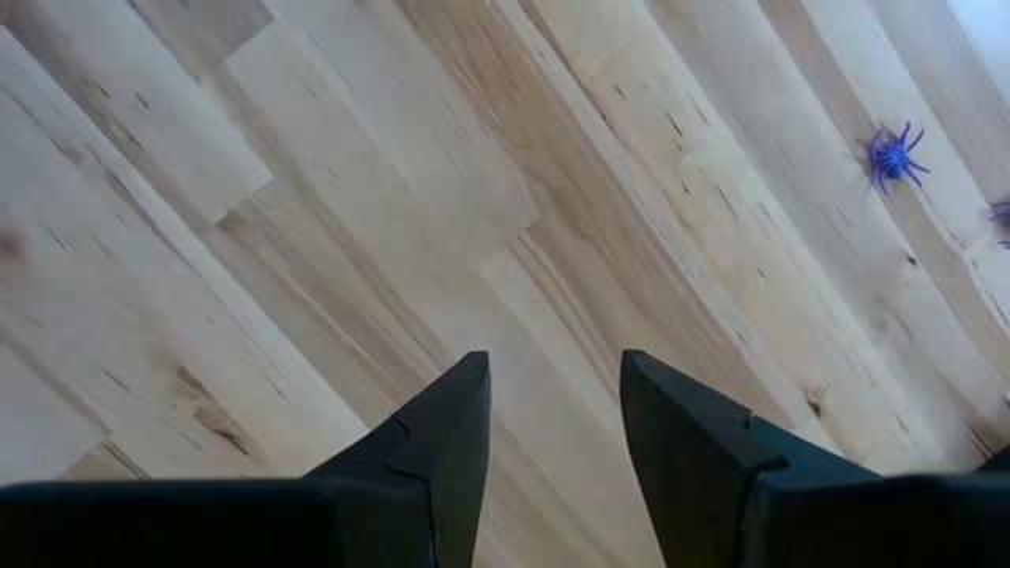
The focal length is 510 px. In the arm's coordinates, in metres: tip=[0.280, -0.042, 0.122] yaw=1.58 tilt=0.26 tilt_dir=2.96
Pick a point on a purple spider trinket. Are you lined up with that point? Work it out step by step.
Purple spider trinket: at (889, 152)
Spot straight below the gripper: (522, 293)
Error right in the image ≈ 0.183 m
Error up in the image ≈ 0.069 m
Image right, in the arm's axes = (cos(yaw), sin(yaw)) = (cos(1.58), sin(1.58)) = (-0.009, 1.000)
Image up, in the arm's axes = (-sin(yaw), cos(yaw)) = (-1.000, -0.009)
Move = error right × image right + error up × image up = 0.183 × (-0.009, 1.000) + 0.069 × (-1.000, -0.009) = (-0.071, 0.182) m
Target = tip + move = (0.280, -0.042) + (-0.071, 0.182) = (0.209, 0.140) m
Length of the move = √((-0.071)² + 0.182²) = 0.195 m
Lined up (within 0.02 m)? 0.195 ≥ 0.02, so no
